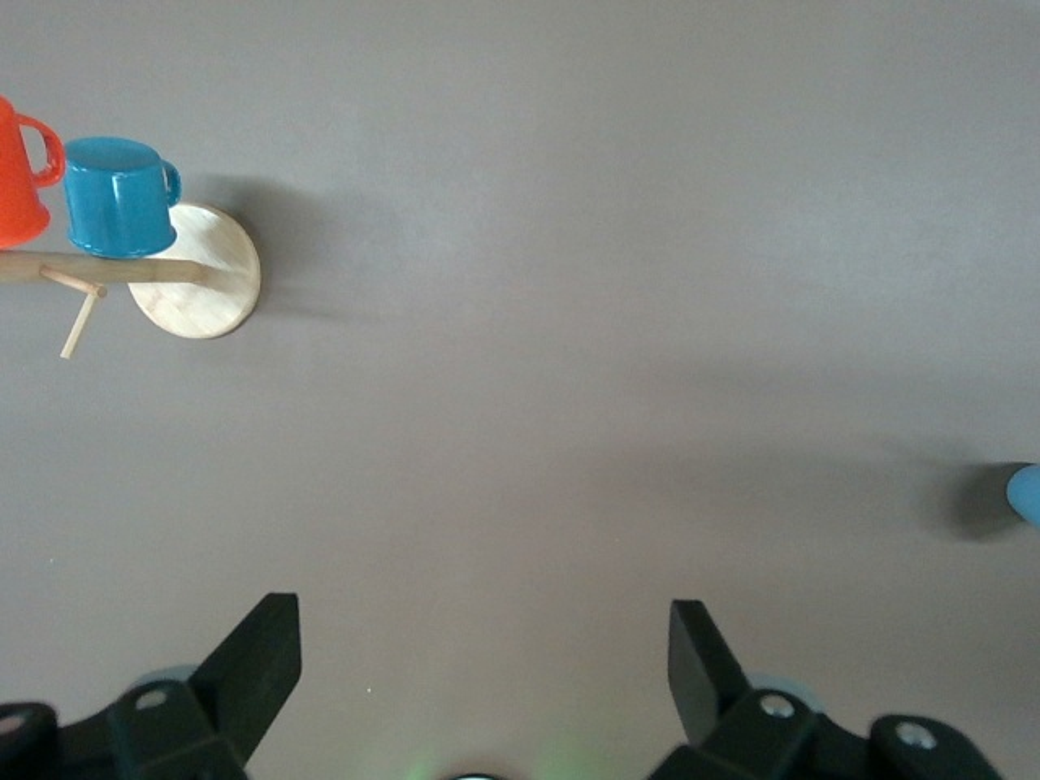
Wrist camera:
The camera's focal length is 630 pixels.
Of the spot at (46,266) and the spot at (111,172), the spot at (111,172) is lower.
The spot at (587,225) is 0 centimeters above the table.
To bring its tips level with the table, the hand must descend 48 centimeters.
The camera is 63 centimeters above the table.
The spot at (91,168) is 17 centimeters above the table.
